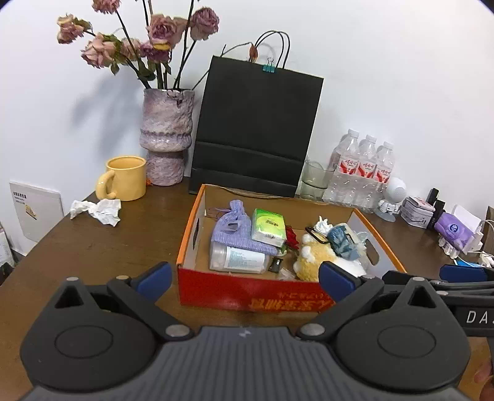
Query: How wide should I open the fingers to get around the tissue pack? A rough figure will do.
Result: It's about 5 centimetres across.
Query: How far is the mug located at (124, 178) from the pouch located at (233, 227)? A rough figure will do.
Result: Close to 26 centimetres.
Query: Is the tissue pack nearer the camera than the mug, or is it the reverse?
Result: Should be the tissue pack.
